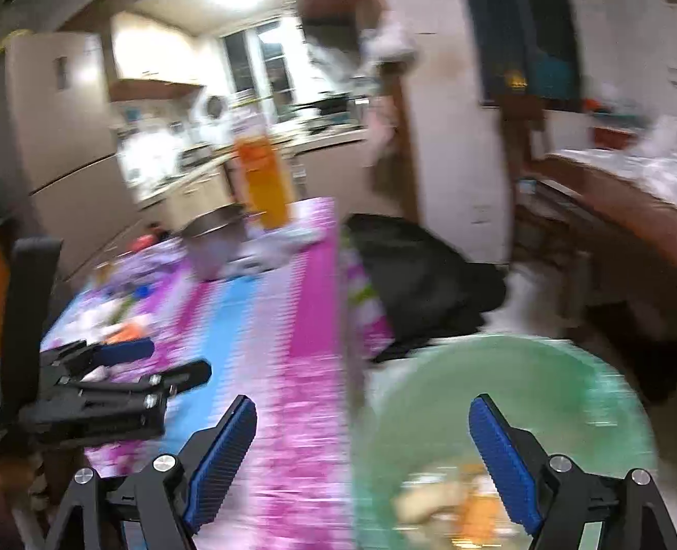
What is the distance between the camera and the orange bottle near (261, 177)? 2.0 ft.
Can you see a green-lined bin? Yes
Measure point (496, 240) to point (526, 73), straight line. About 3.3 ft apart.
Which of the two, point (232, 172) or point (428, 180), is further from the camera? Point (232, 172).
